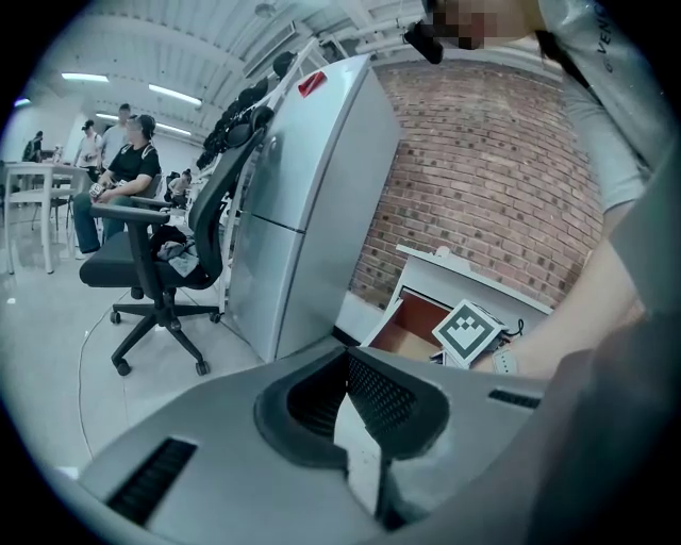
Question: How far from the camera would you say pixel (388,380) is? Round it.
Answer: 7 cm

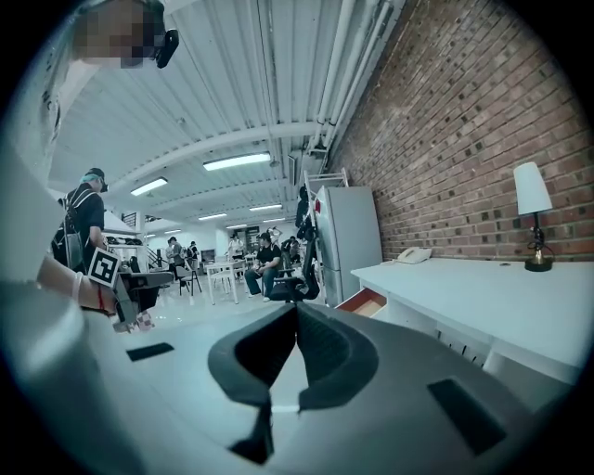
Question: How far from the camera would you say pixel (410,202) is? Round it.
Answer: 92 cm

